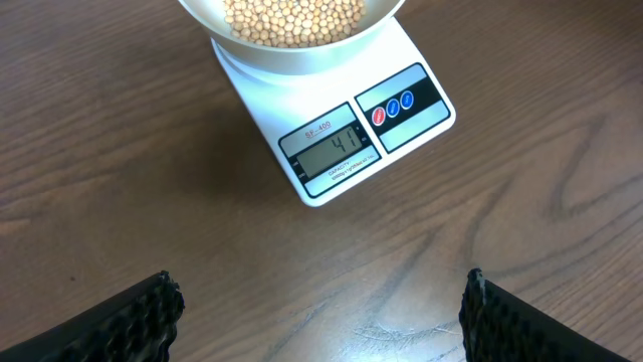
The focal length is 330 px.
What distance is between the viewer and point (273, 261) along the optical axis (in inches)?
10.47

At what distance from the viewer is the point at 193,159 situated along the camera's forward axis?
0.279 metres

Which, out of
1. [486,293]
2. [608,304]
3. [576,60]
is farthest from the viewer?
[576,60]

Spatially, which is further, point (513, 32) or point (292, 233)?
point (513, 32)

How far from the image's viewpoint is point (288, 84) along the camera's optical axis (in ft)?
0.846

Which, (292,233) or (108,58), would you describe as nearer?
(292,233)

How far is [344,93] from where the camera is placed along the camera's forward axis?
273 millimetres

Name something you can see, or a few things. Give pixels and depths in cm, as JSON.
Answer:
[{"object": "scale", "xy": [352, 132], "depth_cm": 27.1}]

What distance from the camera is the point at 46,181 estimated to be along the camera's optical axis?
0.268 m

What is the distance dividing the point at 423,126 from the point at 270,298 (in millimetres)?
191

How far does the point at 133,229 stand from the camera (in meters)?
0.264

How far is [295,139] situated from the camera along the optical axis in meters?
0.265

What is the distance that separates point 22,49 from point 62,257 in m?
0.192

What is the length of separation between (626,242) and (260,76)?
13.53 inches

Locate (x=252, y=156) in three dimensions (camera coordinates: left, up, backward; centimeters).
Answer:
(6.2, 2.2, -28.2)

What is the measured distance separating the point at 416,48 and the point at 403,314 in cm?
22.5

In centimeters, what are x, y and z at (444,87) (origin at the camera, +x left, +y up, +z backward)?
(-11.2, 8.8, -30.4)

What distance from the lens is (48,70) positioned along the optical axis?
287mm
